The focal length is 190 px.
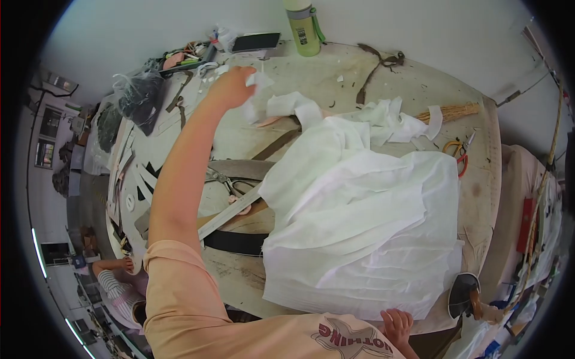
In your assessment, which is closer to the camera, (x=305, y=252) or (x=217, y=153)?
(x=305, y=252)

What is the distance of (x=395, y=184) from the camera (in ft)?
1.299

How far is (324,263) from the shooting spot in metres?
0.401

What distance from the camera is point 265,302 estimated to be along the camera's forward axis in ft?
1.472

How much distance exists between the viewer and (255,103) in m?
0.510

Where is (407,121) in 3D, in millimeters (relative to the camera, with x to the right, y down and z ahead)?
(271, -130, 387)

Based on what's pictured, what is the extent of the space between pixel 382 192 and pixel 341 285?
0.854 ft

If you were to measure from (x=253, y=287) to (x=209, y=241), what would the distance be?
341 mm

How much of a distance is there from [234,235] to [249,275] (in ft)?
0.872

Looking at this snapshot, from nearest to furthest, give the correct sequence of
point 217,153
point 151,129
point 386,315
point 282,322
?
point 282,322 → point 386,315 → point 217,153 → point 151,129

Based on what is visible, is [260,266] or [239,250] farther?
[239,250]

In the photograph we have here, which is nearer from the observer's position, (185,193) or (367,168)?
(185,193)

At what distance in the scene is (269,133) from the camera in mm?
488

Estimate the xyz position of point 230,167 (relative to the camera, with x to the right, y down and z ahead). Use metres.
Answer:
(-0.185, -0.018, 0.487)

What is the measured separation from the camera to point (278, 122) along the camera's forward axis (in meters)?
0.487

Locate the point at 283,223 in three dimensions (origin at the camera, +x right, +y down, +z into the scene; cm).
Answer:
(-3.4, 11.5, 42.0)

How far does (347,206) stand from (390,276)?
239 millimetres

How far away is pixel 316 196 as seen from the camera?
0.416m

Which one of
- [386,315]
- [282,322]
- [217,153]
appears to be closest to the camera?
[282,322]

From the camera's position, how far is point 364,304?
1.302ft

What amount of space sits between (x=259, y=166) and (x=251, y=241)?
357 mm

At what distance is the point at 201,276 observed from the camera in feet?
0.647

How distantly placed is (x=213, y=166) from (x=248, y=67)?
29.1 cm
